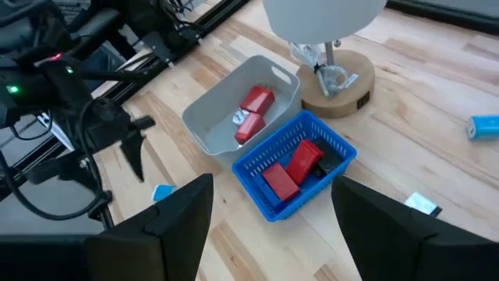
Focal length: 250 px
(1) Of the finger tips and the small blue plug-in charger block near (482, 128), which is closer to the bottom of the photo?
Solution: The finger tips are nearer the bottom of the photo than the small blue plug-in charger block near (482, 128).
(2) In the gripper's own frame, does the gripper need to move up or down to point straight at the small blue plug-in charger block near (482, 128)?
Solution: For pointing at the small blue plug-in charger block near (482, 128), the required vertical shift in the tool frame is down.
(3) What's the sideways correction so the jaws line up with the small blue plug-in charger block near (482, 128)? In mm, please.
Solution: Around 297 mm right.
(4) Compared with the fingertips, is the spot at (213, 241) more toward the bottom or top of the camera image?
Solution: The spot at (213, 241) is closer to the bottom edge than the fingertips.
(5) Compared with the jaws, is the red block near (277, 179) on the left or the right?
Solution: Right, I think.
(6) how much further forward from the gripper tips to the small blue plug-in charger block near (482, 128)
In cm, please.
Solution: The small blue plug-in charger block near (482, 128) is 22 cm ahead.
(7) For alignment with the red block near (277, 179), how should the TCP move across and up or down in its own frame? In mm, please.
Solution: Aligning the claw with the red block near (277, 179) in the gripper's own frame takes 34 mm right and 142 mm down.
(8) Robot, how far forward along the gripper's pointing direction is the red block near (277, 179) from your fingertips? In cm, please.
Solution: Looks like 26 cm.
